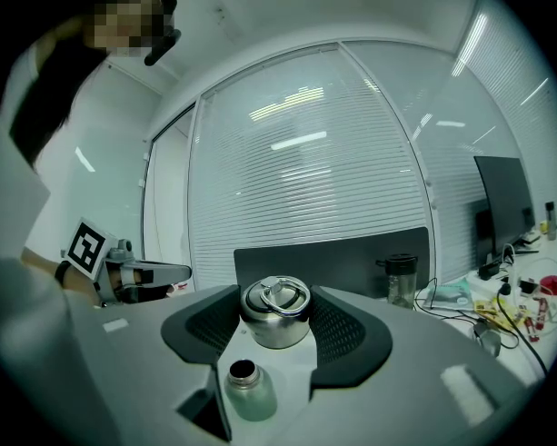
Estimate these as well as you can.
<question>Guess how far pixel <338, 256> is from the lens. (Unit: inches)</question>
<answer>17.6</answer>
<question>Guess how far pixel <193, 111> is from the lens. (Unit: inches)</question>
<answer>37.5</answer>
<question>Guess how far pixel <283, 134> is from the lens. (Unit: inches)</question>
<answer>22.9</answer>
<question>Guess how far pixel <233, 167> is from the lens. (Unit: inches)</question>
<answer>26.3</answer>
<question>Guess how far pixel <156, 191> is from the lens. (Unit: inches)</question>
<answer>54.6</answer>
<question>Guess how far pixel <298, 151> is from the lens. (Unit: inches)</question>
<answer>21.8</answer>
